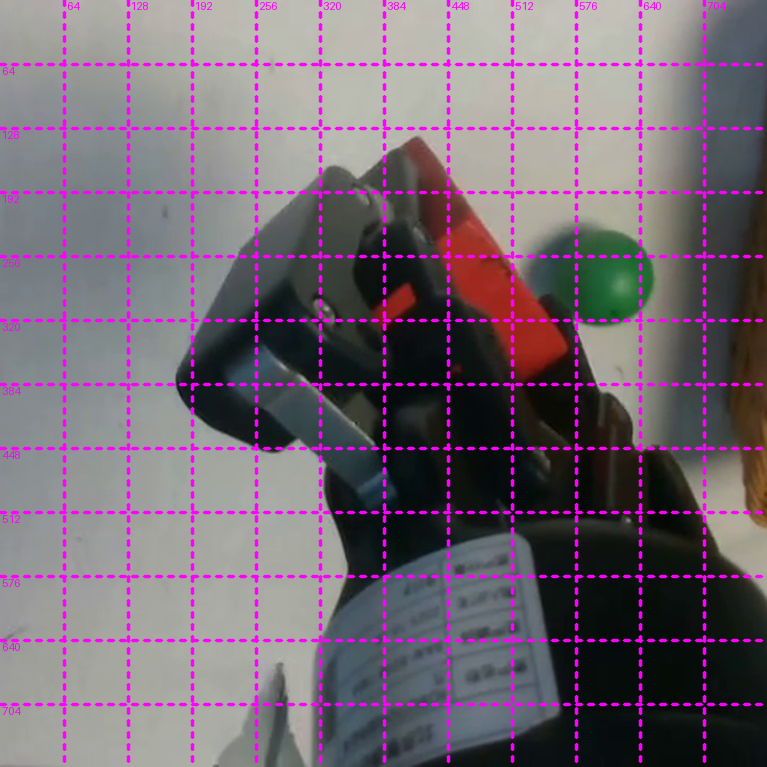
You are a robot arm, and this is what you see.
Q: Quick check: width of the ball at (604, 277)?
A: Around 0.042 m, I'd say.
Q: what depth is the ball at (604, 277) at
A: 0.426 m.
